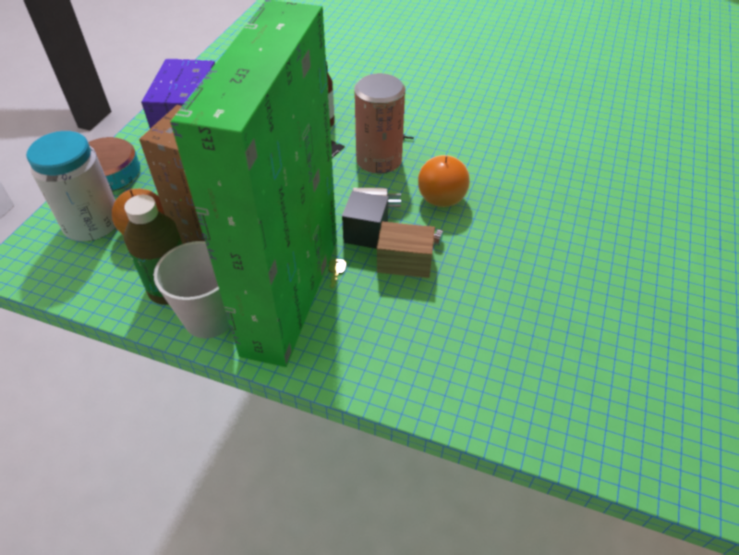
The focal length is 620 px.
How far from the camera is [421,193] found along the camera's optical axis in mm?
804

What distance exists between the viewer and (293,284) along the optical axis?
2.044 feet

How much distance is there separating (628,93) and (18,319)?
5.222ft

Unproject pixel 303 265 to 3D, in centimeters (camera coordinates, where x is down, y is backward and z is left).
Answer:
(-1.2, -64.7, 6.9)

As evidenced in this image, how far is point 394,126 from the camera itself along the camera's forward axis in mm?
807

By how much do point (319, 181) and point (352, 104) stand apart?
375 mm

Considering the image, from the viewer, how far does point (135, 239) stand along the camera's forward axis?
642 mm

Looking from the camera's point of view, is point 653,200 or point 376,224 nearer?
point 376,224

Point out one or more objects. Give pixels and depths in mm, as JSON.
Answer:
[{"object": "bottle", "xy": [149, 240], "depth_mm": 642}, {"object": "block", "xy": [405, 249], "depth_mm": 711}, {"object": "cup", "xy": [192, 280], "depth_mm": 690}, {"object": "key", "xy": [336, 270], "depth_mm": 743}]

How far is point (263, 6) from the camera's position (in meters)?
0.550

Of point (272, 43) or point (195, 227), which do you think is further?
point (195, 227)

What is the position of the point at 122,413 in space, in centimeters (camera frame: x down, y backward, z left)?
(33.0, -149.3, 59.9)

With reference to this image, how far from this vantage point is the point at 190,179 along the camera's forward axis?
47.7 cm

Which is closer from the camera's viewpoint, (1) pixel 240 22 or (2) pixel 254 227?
(2) pixel 254 227

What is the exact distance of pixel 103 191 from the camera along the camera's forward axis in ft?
2.461

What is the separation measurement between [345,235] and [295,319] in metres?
0.156

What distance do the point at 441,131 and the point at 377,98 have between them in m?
0.185

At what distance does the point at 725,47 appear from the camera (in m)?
1.087
